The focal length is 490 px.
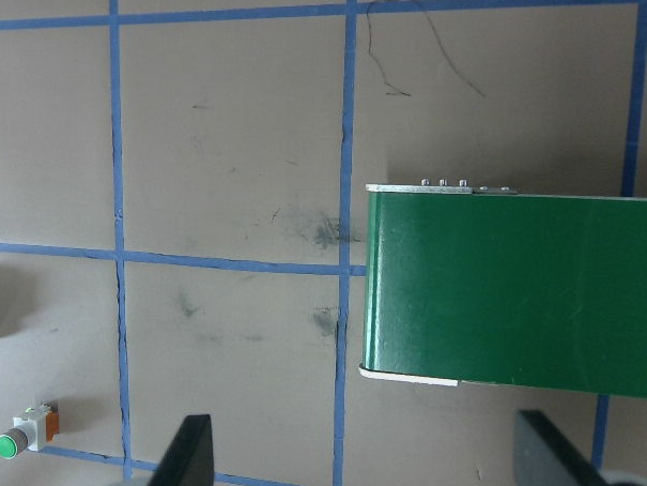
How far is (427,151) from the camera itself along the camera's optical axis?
451 mm

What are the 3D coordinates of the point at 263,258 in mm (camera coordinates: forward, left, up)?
(496, 60, -16)

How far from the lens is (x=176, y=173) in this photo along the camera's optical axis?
50.3 cm

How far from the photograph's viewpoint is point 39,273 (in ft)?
1.809

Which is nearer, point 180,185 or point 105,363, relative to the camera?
point 180,185

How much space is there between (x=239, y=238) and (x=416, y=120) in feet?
0.676

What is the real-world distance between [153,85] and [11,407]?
1.361 ft

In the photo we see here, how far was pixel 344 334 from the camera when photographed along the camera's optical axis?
0.488m

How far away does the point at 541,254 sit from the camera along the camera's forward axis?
37.7 centimetres

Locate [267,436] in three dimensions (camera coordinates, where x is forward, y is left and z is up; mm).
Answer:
(520, 59, -203)

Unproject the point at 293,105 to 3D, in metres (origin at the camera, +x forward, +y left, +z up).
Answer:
(0.470, 0.028, 0.131)

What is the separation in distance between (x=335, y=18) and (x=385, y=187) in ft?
0.578

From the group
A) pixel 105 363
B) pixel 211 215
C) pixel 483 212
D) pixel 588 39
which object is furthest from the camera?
pixel 105 363

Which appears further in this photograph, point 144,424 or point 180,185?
point 144,424

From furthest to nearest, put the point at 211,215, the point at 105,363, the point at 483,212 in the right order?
1. the point at 105,363
2. the point at 211,215
3. the point at 483,212

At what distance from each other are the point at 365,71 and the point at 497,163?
0.146 meters

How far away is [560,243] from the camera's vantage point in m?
0.374

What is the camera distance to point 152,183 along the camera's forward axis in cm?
51.0

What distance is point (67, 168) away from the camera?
528mm

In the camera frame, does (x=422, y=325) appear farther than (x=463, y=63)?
No

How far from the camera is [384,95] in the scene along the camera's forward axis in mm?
453

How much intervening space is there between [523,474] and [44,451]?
615mm

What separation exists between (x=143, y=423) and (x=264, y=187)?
0.298 metres
